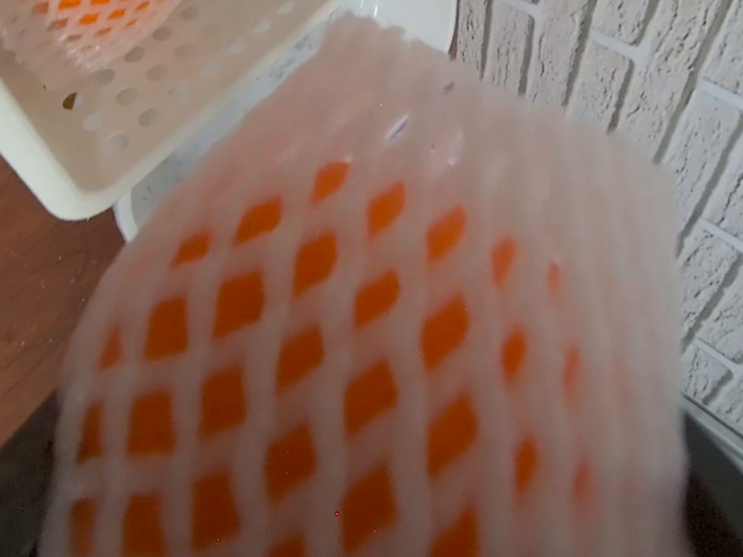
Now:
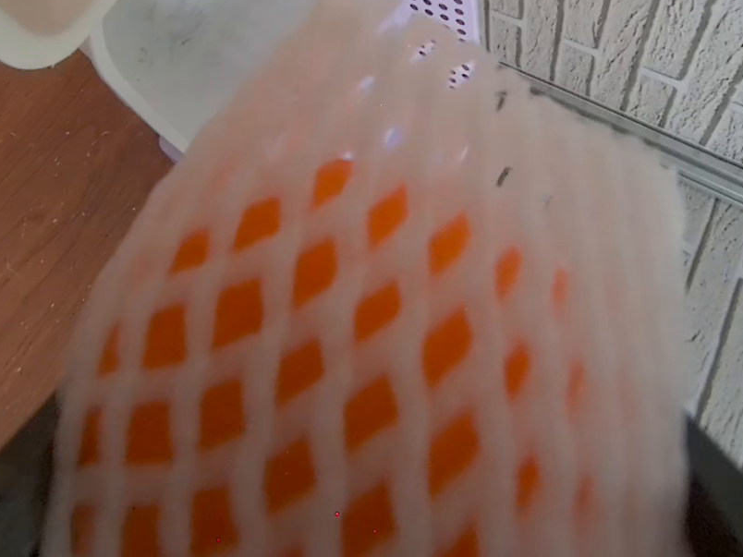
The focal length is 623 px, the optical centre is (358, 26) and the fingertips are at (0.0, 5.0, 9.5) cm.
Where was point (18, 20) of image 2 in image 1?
[70, 173]
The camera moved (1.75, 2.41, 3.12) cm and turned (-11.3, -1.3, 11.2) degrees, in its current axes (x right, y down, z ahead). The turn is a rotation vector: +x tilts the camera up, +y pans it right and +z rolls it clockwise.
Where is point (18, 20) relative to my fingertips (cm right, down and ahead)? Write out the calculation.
In image 1: (70, 173)
Lens distortion: small
Corrected for the turn = (70, 173) rotated by (11.3, 1.3, -11.2) degrees = (117, 96)
Parallax in x = 117 - 18 = 99 px
Pixels from centre = 117 - 358 = -241 px
Depth = (focal length * move right - pixels from centre * move ahead) / parallax = (623 * 1.75 - (-241) * 3.12) / 99 = (1090.25 - (-751.92)) / 99 = 1842.17 / 99 = 18.6 cm
Right of the camera = (x - centre x) * depth / focal length = (18 - 358) * 18.6 / 623 = -10.2 cm
Down from the camera = (y - centre y) * depth / focal length = (20 - 26) * 18.6 / 623 = -0.2 cm
From the fingertips = (right, down, depth) - fingertips = (-10.2, -0.2, 18.6) - (0.0, 5.0, 9.5) = (-10.2, -5.2, 9.1) cm
Would closing now pinch that exact spot? no
